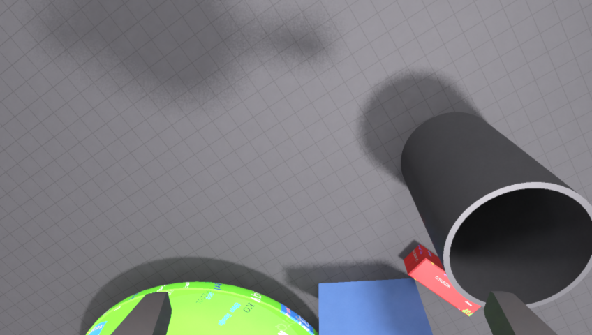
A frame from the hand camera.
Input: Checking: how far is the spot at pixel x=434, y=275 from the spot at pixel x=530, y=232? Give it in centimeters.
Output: 8 cm.
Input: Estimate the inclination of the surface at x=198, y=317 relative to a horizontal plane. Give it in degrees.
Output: 0 deg.
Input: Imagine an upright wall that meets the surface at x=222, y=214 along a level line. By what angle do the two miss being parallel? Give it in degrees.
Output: 90 deg.
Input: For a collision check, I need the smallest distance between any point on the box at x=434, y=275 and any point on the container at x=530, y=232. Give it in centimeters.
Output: 3 cm.
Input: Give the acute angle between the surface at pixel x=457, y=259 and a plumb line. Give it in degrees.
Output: 0 deg.
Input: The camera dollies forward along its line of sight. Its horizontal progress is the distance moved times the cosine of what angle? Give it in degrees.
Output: 67 deg.
